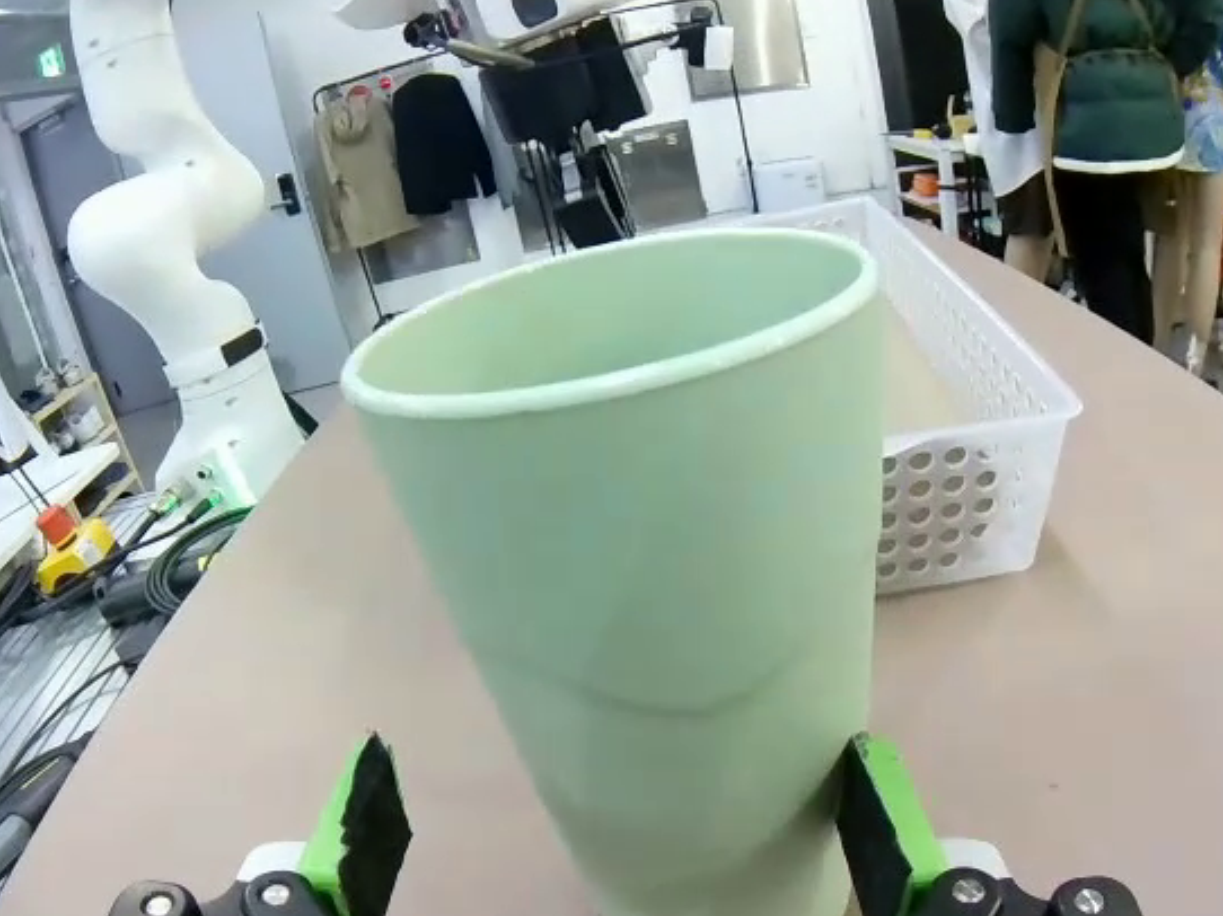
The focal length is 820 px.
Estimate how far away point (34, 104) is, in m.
3.310
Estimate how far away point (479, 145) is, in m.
3.583
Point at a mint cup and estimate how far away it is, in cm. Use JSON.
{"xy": [623, 436], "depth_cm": 8.2}
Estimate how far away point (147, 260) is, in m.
0.667
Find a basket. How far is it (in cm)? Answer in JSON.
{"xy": [964, 486], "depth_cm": 25.7}
